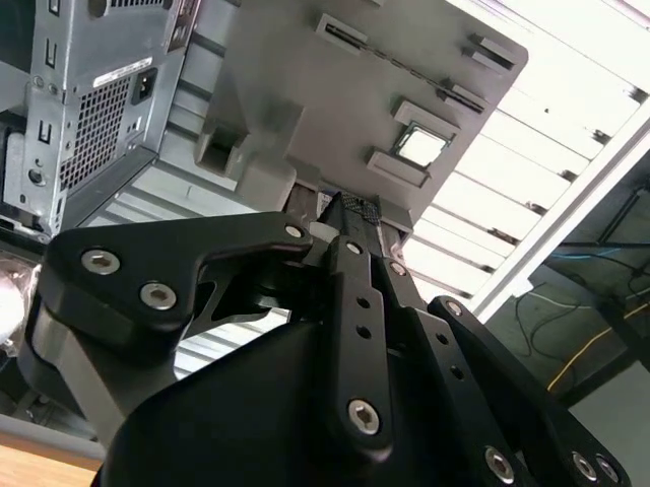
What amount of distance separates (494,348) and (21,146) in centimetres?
22.6

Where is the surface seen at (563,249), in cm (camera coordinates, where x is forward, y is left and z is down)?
(127.8, -76.7, 2.4)

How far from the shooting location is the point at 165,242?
8.5 cm

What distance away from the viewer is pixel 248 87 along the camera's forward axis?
335 millimetres

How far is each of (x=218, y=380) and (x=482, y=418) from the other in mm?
48

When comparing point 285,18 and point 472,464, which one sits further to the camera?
point 285,18

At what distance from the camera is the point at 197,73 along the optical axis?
1.104 feet

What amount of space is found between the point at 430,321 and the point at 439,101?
275mm

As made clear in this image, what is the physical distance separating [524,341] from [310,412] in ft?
5.879

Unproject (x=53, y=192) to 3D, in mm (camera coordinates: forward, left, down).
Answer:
(207, 140, -26)

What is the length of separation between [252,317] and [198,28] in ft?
0.962

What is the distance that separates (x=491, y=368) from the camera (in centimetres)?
10.2

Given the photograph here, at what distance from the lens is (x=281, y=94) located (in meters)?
0.336

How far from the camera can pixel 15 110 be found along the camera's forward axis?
19.7 cm

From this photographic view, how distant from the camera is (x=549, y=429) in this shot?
84 millimetres

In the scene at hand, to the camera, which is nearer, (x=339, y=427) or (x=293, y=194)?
(x=339, y=427)

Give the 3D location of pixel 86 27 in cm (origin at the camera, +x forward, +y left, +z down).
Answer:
(17.3, 10.3, -9.3)

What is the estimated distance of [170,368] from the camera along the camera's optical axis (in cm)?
7.3

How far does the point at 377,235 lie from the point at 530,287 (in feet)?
4.967

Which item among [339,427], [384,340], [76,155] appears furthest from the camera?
[76,155]

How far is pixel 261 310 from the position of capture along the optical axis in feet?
0.364

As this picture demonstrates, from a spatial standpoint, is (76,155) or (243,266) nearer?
(243,266)

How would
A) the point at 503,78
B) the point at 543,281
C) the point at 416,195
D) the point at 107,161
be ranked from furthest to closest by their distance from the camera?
1. the point at 543,281
2. the point at 416,195
3. the point at 503,78
4. the point at 107,161
